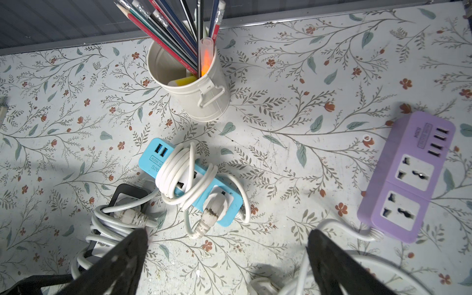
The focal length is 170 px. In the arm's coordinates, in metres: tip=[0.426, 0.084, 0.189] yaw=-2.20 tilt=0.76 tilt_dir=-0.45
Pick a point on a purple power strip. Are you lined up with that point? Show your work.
Purple power strip: pixel (409, 178)
Spot straight below the gripper: (246, 213)
Offset right in the image ≈ 0.208 m
Offset up in the image ≈ 0.044 m
Image right, in the arm's axes = (cos(yaw), sin(yaw)) = (cos(-2.20), sin(-2.20)) = (-0.589, -0.808)
Image up, in the arm's axes = (-sin(yaw), cos(yaw)) = (0.808, -0.589)
Move = offset right * image right + offset up * image up = 0.208 * (-0.589, -0.808) + 0.044 * (0.808, -0.589) = (-0.087, -0.194) m
Goal = tip + move = (0.426, 0.084) + (-0.087, -0.194) = (0.339, -0.110) m
Distance to move = sqrt((-0.087)^2 + (-0.194)^2) = 0.213 m
Lined up (within 0.02 m)? 0.213 >= 0.02, so no
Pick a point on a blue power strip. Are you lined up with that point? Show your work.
Blue power strip: pixel (150, 159)
Spot straight below the gripper: (246, 213)
Offset right in the image ≈ -0.133 m
Offset up in the image ≈ 0.068 m
Image right, in the arm's axes = (cos(yaw), sin(yaw)) = (cos(-2.20), sin(-2.20)) = (-0.589, -0.808)
Image up, in the arm's axes = (-sin(yaw), cos(yaw)) = (0.808, -0.589)
Move = offset right * image right + offset up * image up = -0.133 * (-0.589, -0.808) + 0.068 * (0.808, -0.589) = (0.133, 0.067) m
Goal = tip + move = (0.426, 0.084) + (0.133, 0.067) = (0.559, 0.151) m
Distance to move = sqrt(0.133^2 + 0.067^2) = 0.149 m
Lined up (within 0.02 m)? 0.149 >= 0.02, so no
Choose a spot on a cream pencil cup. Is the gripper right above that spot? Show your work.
Cream pencil cup: pixel (199, 96)
Spot straight below the gripper: (246, 213)
Offset right in the image ≈ -0.056 m
Offset up in the image ≈ 0.138 m
Image right, in the arm's axes = (cos(yaw), sin(yaw)) = (cos(-2.20), sin(-2.20)) = (-0.589, -0.808)
Image up, in the arm's axes = (-sin(yaw), cos(yaw)) = (0.808, -0.589)
Move = offset right * image right + offset up * image up = -0.056 * (-0.589, -0.808) + 0.138 * (0.808, -0.589) = (0.144, -0.036) m
Goal = tip + move = (0.426, 0.084) + (0.144, -0.036) = (0.570, 0.048) m
Distance to move = sqrt(0.144^2 + (-0.036)^2) = 0.148 m
Lined up (within 0.02 m)? 0.148 >= 0.02, so no
